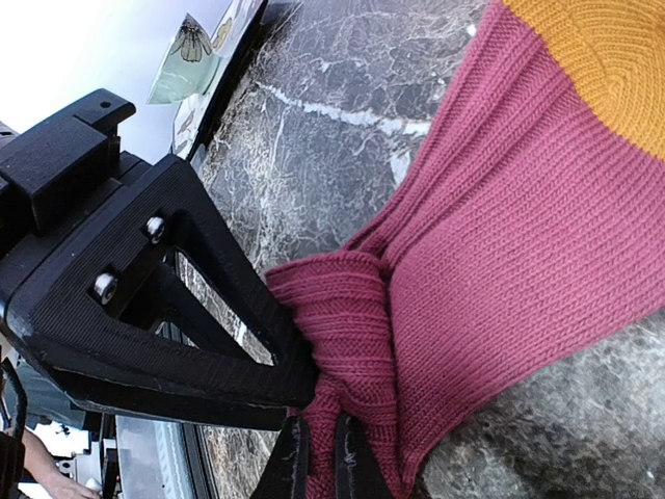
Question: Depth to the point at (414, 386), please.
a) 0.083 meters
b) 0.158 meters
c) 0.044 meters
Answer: a)

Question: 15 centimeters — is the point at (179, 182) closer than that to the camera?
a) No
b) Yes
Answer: b)

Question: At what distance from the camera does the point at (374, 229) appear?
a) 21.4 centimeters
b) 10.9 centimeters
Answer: b)

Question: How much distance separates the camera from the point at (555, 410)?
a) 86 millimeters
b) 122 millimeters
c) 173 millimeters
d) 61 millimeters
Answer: d)

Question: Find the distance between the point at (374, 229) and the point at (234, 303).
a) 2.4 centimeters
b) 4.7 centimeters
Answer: b)

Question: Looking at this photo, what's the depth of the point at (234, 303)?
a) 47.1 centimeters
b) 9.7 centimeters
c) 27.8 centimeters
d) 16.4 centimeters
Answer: b)

